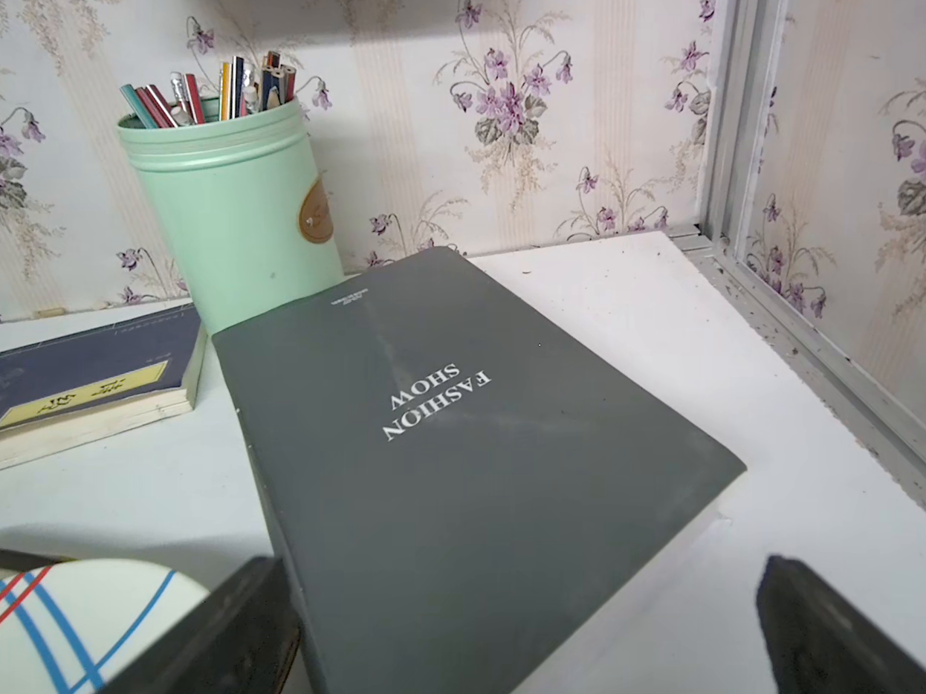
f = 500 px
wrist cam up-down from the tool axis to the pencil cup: 13 millimetres up.
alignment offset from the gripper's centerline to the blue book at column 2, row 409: 334 millimetres left, 115 millimetres down.
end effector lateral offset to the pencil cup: 176 millimetres left.
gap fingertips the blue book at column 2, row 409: 402 millimetres.
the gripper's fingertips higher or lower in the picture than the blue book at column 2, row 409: Lower.
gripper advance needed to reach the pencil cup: 238 millimetres.
